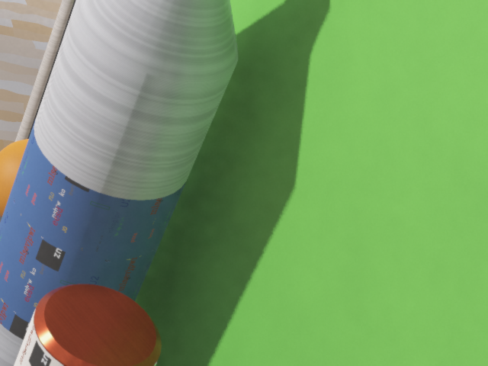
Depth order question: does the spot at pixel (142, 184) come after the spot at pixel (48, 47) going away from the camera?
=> No
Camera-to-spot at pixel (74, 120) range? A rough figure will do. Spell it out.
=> Seventy-one centimetres
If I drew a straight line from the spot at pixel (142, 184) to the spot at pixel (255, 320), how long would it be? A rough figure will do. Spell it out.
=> Ten centimetres
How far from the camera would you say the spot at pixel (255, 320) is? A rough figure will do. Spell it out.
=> Seventy-five centimetres
